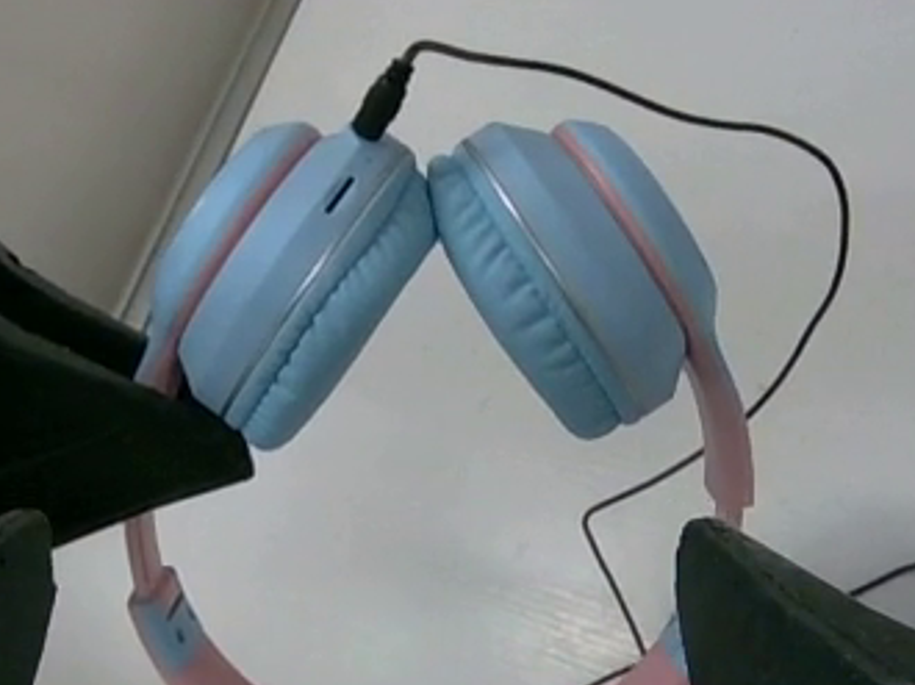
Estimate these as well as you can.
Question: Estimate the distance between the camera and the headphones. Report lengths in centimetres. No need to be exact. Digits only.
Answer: 26

